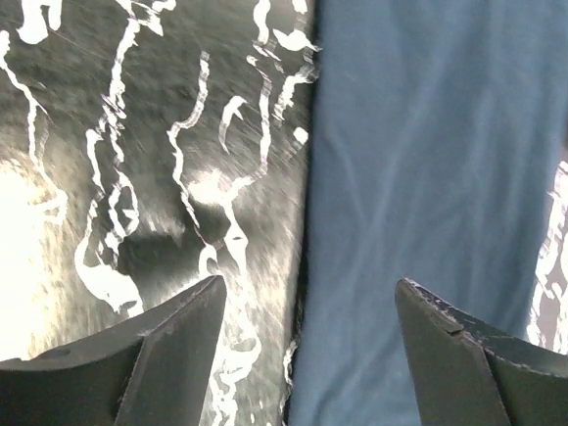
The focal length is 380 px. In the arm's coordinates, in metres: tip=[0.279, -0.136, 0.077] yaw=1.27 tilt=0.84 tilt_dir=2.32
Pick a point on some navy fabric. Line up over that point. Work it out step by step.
Navy fabric: pixel (445, 97)
Going straight down, the gripper lands at: (251, 256)
Error right in the picture ≈ 0.135 m
Error up in the picture ≈ 0.096 m
Picture right, in the arm's axes = (cos(yaw), sin(yaw)) = (cos(1.27), sin(1.27)) = (0.296, 0.955)
Picture up, in the arm's axes = (-sin(yaw), cos(yaw)) = (-0.955, 0.296)
Move = error right × picture right + error up × picture up = 0.135 × (0.296, 0.955) + 0.096 × (-0.955, 0.296) = (-0.052, 0.157) m
Target = tip + move = (0.279, -0.136) + (-0.052, 0.157) = (0.227, 0.021) m
Length of the move = √((-0.052)² + 0.157²) = 0.165 m
Lined up before the move (within 0.02 m)? 0.165 ≥ 0.02, so no
